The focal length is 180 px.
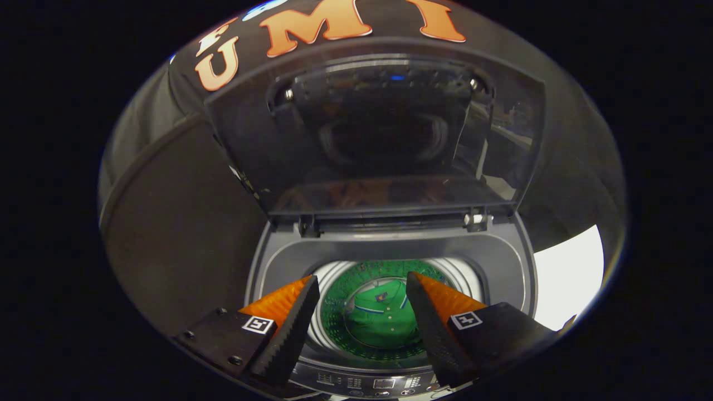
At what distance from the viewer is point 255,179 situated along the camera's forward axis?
27.0 cm

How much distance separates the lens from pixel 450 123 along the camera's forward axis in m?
0.18

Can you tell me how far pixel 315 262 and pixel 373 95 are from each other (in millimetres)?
308

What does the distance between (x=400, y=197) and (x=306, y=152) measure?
0.508 ft

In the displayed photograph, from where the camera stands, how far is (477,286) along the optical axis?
22.5 centimetres

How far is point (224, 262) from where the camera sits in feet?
0.76

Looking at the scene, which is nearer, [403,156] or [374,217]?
[403,156]

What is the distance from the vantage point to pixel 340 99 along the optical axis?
171 mm

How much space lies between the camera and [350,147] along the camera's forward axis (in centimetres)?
21.7

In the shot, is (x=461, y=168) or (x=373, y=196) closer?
(x=461, y=168)

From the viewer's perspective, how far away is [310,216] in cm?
30.1

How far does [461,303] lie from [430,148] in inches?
7.74

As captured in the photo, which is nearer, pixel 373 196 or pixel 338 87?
pixel 338 87

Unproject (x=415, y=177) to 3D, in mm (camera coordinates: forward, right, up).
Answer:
(239, 75, 42)

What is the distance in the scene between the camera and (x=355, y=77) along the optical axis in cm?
14.8

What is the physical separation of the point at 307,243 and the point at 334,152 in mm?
163

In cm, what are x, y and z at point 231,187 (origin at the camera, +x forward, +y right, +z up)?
(27.1, -24.5, 3.4)

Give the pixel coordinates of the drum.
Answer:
(335, 312)
